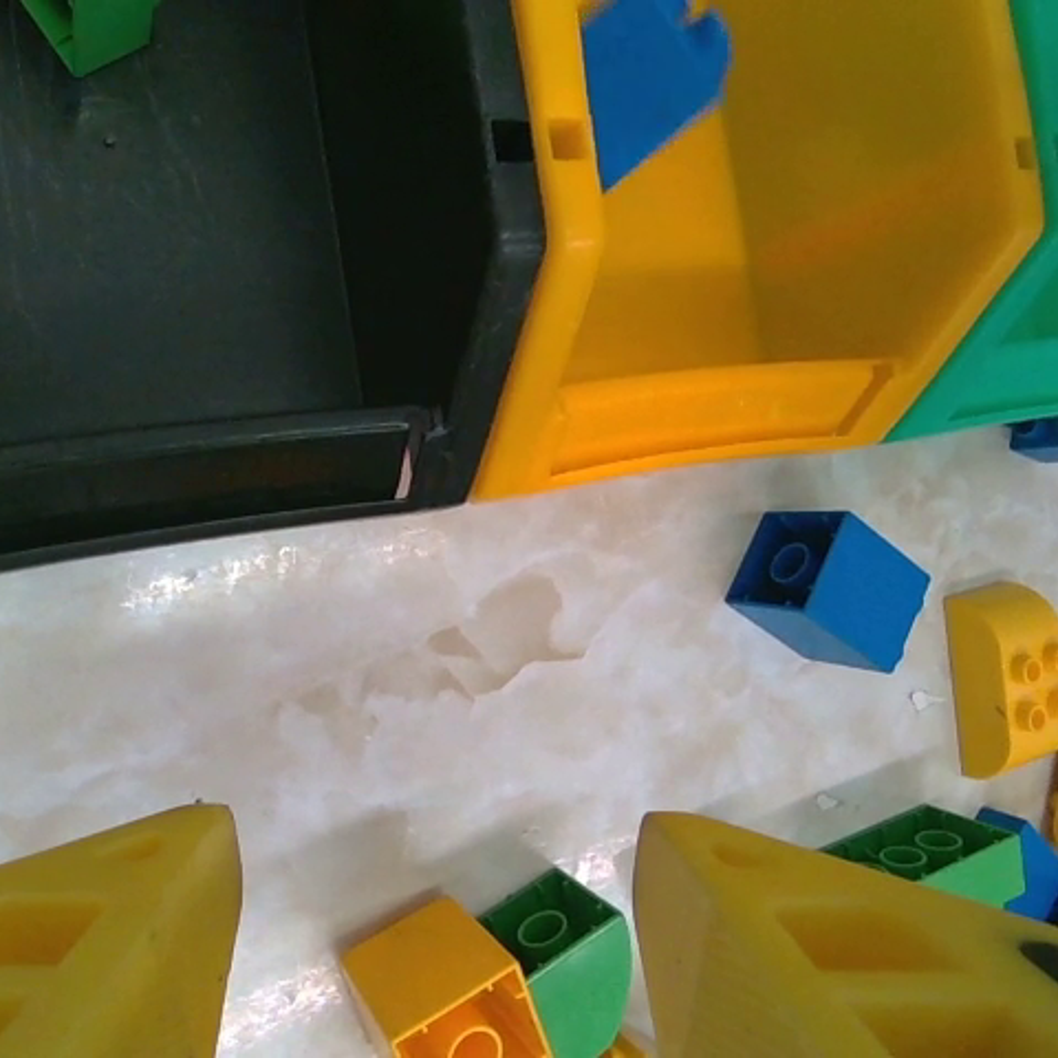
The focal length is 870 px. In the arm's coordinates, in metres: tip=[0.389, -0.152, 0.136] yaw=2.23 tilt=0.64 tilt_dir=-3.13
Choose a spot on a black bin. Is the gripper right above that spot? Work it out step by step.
Black bin: pixel (115, 243)
Going straight down, the gripper lands at: (228, 698)
Error right in the picture: about -0.028 m
Error up in the picture: about 0.101 m
Picture right, in the arm's axes = (cos(yaw), sin(yaw)) = (cos(2.23), sin(2.23)) = (-0.612, 0.790)
Picture up, in the arm's axes = (-sin(yaw), cos(yaw)) = (-0.790, -0.612)
Move = error right * picture right + error up * picture up = -0.028 * (-0.612, 0.790) + 0.101 * (-0.790, -0.612) = (-0.063, -0.084) m
New position = tip + move = (0.389, -0.152) + (-0.063, -0.084) = (0.326, -0.236) m
Distance to move = sqrt((-0.063)^2 + (-0.084)^2) = 0.105 m
Lined up (within 0.02 m)? 0.105 >= 0.02, so no
